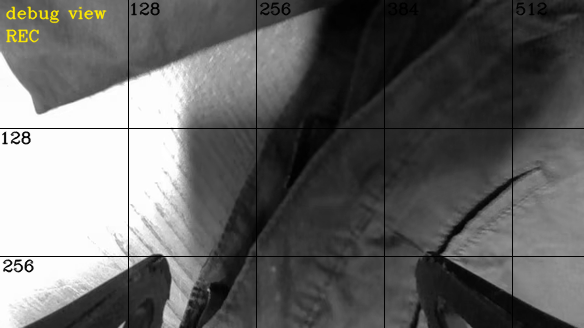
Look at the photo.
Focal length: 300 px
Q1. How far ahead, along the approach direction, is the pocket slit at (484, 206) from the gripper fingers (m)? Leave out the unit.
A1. 0.076

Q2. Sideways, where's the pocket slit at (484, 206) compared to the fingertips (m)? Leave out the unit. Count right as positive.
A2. +0.114

